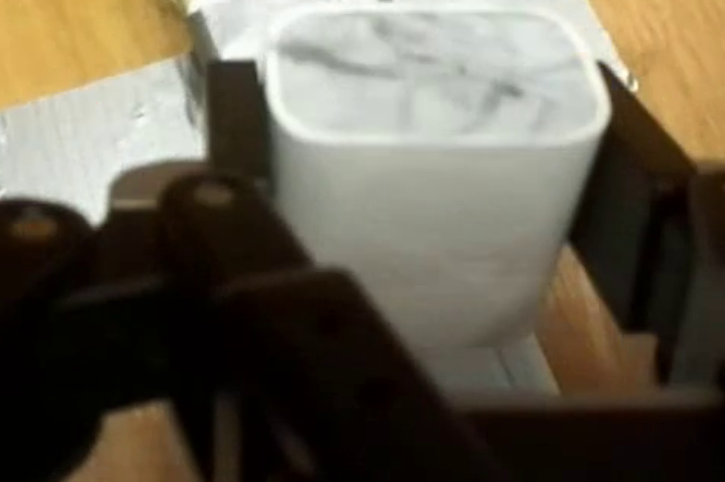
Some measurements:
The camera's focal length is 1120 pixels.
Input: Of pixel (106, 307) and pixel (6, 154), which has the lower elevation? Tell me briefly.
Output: It's pixel (6, 154).
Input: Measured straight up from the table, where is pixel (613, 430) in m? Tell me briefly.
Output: Its height is 0.16 m.
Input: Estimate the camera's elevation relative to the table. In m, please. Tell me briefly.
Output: The camera is at 0.26 m.
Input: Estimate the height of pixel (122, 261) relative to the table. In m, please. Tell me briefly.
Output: It's 0.14 m up.
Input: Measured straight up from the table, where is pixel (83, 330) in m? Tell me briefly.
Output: Its height is 0.15 m.
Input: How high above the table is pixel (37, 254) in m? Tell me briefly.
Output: Its height is 0.15 m.
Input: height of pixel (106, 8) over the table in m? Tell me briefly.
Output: Its height is 0.00 m.
